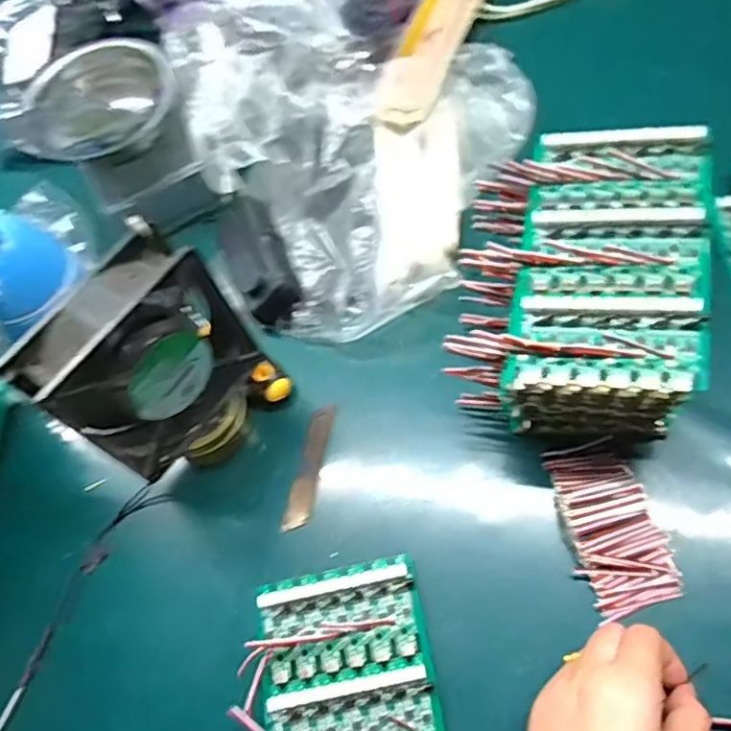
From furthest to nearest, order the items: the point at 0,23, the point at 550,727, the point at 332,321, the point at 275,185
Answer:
the point at 0,23
the point at 275,185
the point at 332,321
the point at 550,727

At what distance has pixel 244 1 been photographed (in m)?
0.591

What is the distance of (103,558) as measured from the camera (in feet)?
1.442

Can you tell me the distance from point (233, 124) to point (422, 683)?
17.25 inches

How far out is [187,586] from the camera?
16.84 inches

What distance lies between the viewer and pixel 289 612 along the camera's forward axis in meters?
0.382

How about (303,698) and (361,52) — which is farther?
(361,52)

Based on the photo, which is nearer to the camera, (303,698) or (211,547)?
(303,698)

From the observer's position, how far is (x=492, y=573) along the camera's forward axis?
1.241ft

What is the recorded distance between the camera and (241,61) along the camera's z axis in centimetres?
53.3

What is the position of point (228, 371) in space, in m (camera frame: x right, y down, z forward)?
(-0.095, 0.009, 0.447)

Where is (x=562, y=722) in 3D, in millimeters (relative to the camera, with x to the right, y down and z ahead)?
(99, 180, 278)

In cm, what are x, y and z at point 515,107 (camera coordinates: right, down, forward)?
(12.8, -20.9, 54.0)

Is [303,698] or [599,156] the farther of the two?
[599,156]

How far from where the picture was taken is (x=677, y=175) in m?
0.384

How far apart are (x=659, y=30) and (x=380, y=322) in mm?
436

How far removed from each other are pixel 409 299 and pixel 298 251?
4.10 inches

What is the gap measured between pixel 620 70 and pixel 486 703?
2.049 ft

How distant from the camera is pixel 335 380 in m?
0.481

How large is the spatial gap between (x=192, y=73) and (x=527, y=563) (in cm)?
46.1

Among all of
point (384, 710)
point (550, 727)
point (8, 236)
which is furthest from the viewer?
point (8, 236)

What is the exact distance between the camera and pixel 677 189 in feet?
1.244

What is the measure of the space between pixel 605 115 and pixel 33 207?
56.8 centimetres
